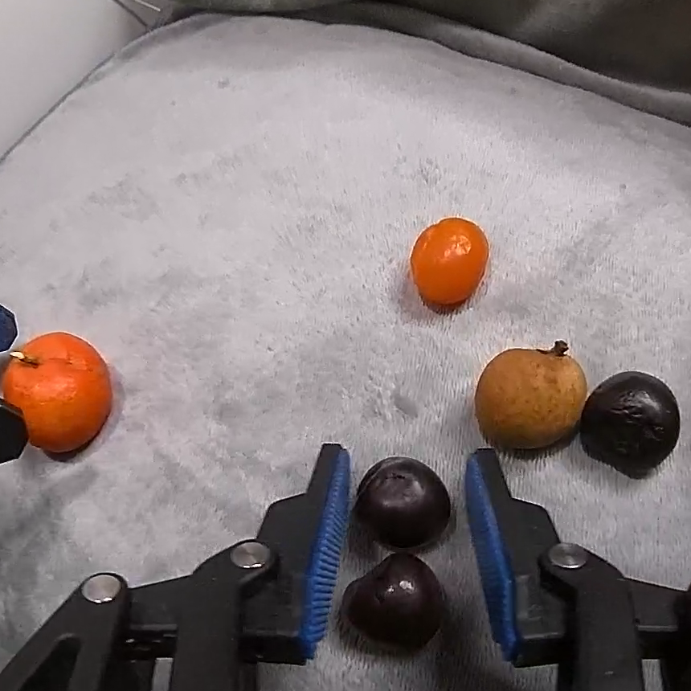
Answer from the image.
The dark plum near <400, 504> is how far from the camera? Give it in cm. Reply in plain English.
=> Measured from the camera, the dark plum near <400, 504> is 10.8 cm away.
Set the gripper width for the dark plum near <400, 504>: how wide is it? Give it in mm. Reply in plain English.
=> The real width of the dark plum near <400, 504> is roughly 23 mm.
